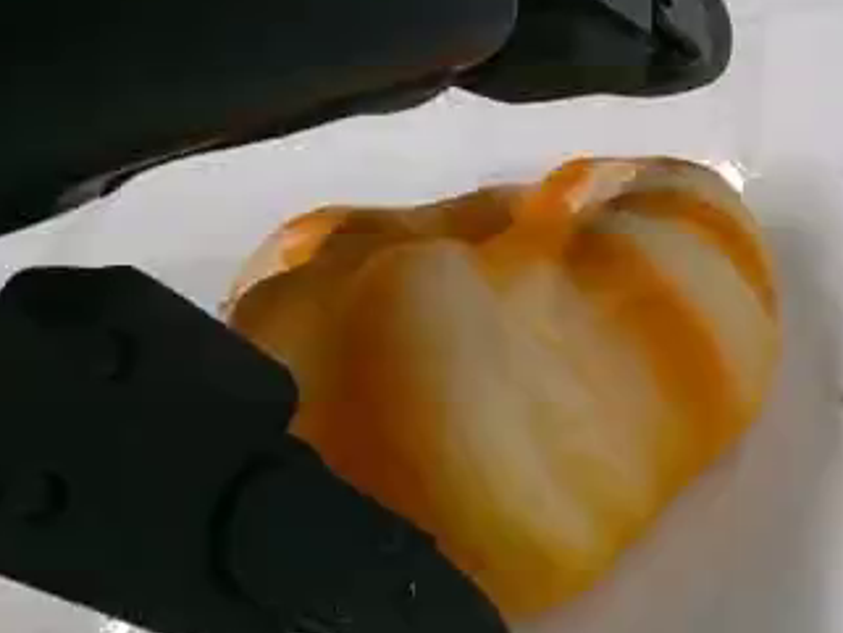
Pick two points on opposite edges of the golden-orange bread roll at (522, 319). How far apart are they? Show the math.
True size ≈ 6.2 cm
Edges: (410, 208), (687, 481)
Size in the image = sqrt((687 - 410)^2 + (481 - 208)^2) = 389 px
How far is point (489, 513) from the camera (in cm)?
14.1
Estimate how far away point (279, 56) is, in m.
0.07
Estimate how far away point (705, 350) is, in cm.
16.0
